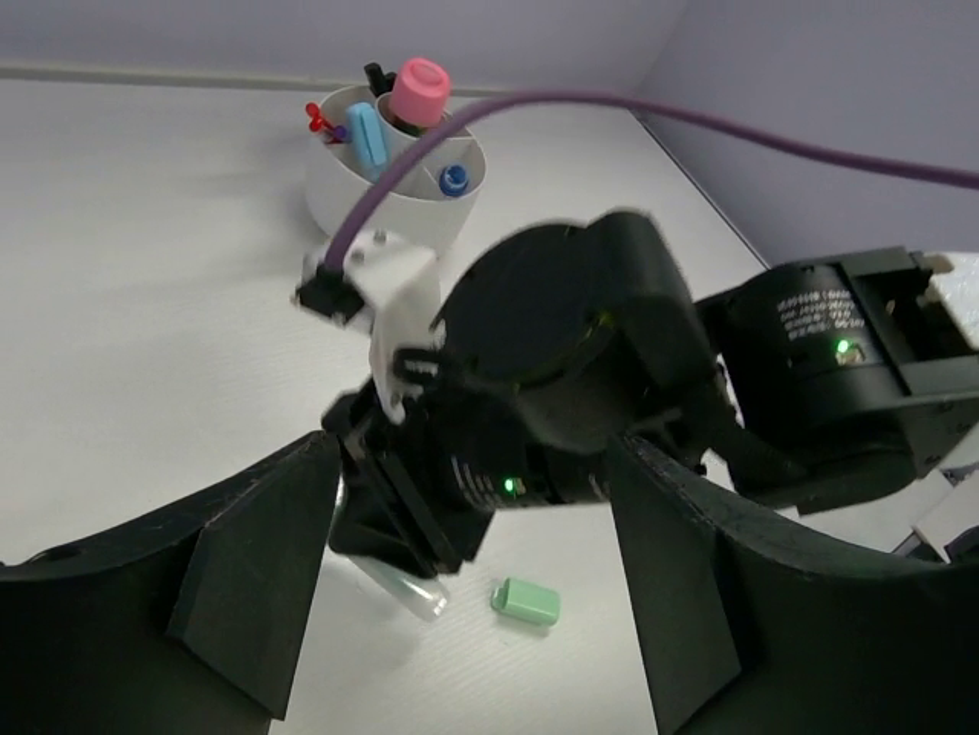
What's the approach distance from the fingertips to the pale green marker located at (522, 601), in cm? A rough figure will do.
5 centimetres from the fingertips.
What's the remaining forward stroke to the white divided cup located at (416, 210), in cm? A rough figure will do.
About 32 centimetres.
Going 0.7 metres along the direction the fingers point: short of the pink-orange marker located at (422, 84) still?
no
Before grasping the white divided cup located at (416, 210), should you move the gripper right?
no
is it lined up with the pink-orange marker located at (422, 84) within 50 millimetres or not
no
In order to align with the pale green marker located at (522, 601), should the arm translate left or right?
Right, I think.
